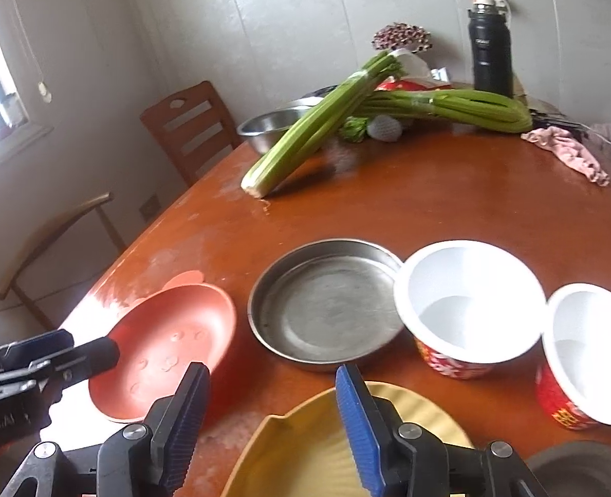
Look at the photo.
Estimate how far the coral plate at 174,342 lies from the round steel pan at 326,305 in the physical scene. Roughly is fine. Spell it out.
fourteen centimetres
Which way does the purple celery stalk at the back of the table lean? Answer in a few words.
The celery is green, not purple.
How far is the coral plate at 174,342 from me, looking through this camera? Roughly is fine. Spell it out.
twenty-seven centimetres
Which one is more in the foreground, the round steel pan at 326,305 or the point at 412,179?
the round steel pan at 326,305
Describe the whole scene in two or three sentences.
A reddish-brown table holds a coral dish, a shallow metal pan, a yellow dish and white-lined tubs with red patterned outsides. Long green celery, a metal bowl and a black bottle are toward the back, near a tiled wall. Wooden chairs stand to the left, and black gripper fingers reach in at the bottom.
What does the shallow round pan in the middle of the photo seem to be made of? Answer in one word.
Metal
